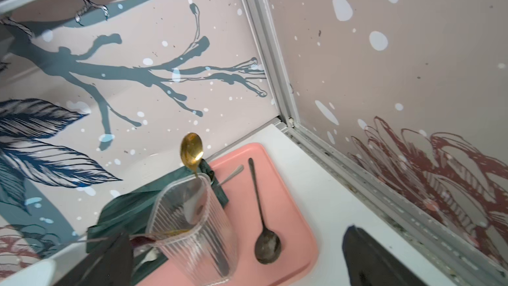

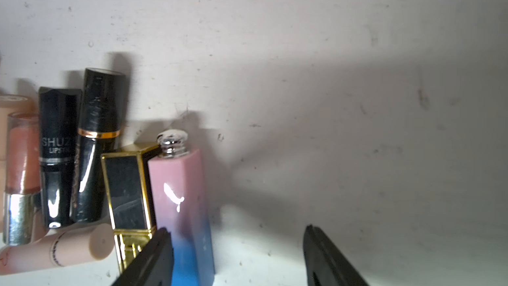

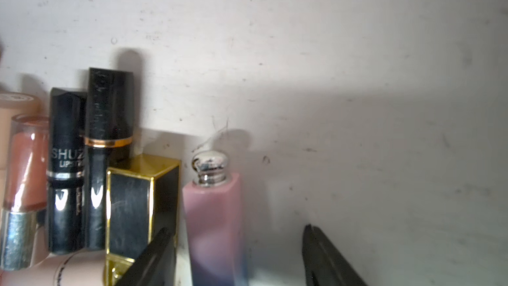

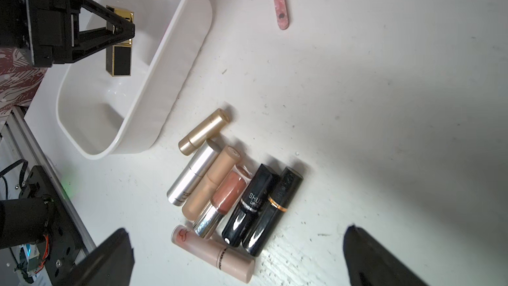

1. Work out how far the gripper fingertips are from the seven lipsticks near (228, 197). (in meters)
That's about 0.123 m.
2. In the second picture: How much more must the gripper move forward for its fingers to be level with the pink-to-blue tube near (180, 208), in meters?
Around 0.012 m forward.
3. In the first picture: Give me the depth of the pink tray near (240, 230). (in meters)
Depth: 0.347 m.
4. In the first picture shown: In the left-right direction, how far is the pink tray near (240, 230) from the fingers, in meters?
Should be 0.003 m to the right.
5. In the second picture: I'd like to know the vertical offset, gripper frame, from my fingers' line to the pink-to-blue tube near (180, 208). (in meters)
Roughly 0.004 m up.
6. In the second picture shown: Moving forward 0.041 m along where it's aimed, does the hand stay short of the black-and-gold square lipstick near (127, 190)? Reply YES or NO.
NO
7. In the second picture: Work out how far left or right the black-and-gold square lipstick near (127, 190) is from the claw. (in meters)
Roughly 0.055 m to the left for the black-and-gold square lipstick near (127, 190).
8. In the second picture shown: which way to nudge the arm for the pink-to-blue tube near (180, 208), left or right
Left, judging by the image.
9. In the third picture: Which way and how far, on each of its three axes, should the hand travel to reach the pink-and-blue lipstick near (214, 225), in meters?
0.010 m to the left, 0.012 m up and 0.003 m back.
